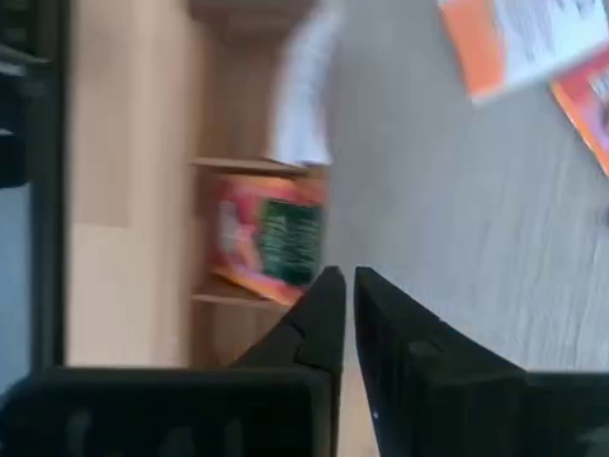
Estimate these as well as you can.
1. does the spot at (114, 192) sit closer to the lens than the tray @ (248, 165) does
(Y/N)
N
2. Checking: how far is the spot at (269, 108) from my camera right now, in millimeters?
255 mm.
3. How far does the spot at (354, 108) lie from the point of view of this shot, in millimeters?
Estimated at 257 mm.
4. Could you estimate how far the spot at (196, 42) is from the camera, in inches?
About 8.9 in from the camera.
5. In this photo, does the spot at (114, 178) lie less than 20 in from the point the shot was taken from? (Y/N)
Y
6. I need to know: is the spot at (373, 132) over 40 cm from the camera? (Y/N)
N
